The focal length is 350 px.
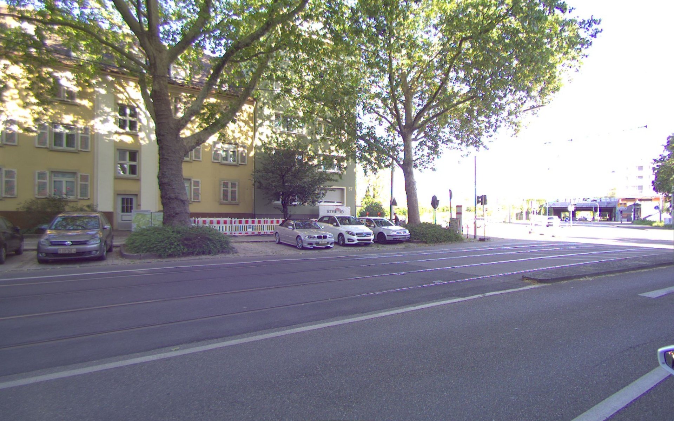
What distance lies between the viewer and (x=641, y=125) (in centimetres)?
1569

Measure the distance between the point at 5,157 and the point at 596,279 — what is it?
93.1 ft

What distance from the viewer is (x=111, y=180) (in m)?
22.7

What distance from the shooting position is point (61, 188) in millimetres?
21575

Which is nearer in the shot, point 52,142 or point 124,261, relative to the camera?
point 124,261

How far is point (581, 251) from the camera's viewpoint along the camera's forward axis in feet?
44.9

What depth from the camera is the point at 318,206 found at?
97.4ft

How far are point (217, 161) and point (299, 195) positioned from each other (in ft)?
22.5

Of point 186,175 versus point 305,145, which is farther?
point 305,145

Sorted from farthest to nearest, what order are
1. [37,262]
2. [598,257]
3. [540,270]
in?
1. [598,257]
2. [37,262]
3. [540,270]

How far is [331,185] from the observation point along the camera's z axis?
31657mm

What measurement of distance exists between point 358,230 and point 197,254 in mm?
7923

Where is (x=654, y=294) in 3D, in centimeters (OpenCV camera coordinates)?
(584, 144, 640)

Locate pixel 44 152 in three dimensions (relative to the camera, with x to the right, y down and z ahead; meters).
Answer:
(-17.90, -3.54, 20.98)

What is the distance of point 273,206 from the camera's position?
2852 centimetres

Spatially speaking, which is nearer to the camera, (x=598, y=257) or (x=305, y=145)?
(x=598, y=257)

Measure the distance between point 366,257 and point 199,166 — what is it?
1907cm

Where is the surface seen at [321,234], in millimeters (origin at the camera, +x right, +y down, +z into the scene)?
(-839, 938, 15849)

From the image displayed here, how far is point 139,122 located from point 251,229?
35.7 feet

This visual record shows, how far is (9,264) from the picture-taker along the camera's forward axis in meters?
10.3

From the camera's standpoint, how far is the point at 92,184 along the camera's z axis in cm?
2225

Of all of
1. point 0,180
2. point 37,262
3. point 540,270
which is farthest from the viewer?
point 0,180

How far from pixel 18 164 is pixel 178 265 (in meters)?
18.8
